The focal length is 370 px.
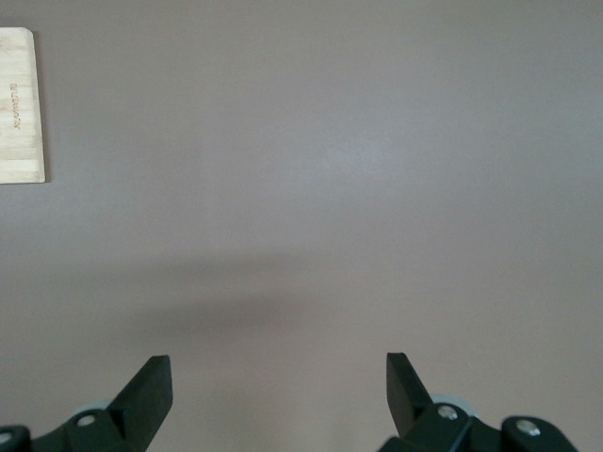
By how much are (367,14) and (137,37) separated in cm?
37.6

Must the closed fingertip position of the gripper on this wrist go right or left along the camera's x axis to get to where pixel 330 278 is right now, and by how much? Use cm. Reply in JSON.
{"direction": "right", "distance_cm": 5.5}

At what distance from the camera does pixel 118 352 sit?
0.623 meters

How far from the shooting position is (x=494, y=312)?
625mm

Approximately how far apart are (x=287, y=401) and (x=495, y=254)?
43.8 centimetres

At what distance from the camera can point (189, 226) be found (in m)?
0.609

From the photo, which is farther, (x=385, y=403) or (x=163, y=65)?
(x=385, y=403)

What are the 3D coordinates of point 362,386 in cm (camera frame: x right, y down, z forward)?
(10.2, 27.7, 63.3)

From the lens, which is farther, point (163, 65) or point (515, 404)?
point (515, 404)

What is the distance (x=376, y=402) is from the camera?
0.635 metres

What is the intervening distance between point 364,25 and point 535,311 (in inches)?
22.17

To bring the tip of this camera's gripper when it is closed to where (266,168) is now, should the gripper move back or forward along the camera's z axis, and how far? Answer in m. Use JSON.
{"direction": "forward", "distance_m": 0.439}

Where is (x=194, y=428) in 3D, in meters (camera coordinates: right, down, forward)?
(-0.192, 0.354, 0.635)

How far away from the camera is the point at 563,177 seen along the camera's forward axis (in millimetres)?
609

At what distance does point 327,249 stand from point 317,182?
0.113m

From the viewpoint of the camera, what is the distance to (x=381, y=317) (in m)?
0.624

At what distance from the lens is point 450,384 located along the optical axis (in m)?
0.634

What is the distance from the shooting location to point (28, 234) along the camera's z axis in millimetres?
606

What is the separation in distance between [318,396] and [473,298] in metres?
0.317

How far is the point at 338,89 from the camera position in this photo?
1.951 feet

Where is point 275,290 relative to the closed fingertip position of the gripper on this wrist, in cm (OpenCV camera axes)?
(-3.7, 4.7, 45.5)

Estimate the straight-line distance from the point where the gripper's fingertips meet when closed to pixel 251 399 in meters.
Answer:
0.533

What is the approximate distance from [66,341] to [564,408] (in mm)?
879

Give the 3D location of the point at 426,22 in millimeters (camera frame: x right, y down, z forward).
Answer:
(199, -334, 588)
